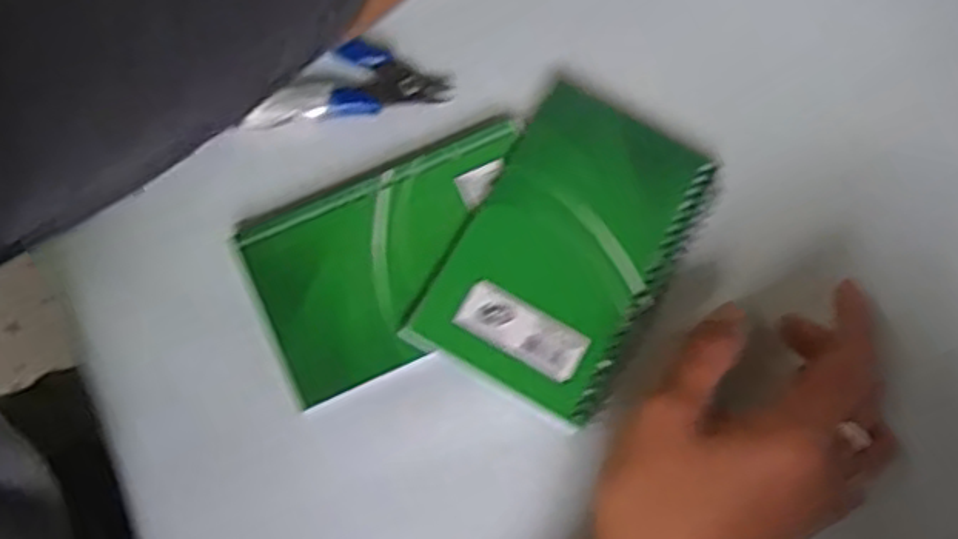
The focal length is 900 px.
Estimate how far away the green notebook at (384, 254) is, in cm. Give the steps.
Opposite edges: (235, 249), (517, 130)
Actual size: about 12.7 cm
Size in pixels = sqrt((517 - 235)^2 + (249 - 130)^2) = 306 px
Distance = focal length * actual size / size in pixels = 900 * 12.7 / 306 = 37.4 cm
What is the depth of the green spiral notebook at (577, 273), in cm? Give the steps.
Opposite edges: (637, 118), (495, 381)
Actual size: about 12.4 cm
Size in pixels = sqrt((637 - 495)^2 + (381 - 118)^2) = 299 px
Distance = focal length * actual size / size in pixels = 900 * 12.4 / 299 = 37.3 cm
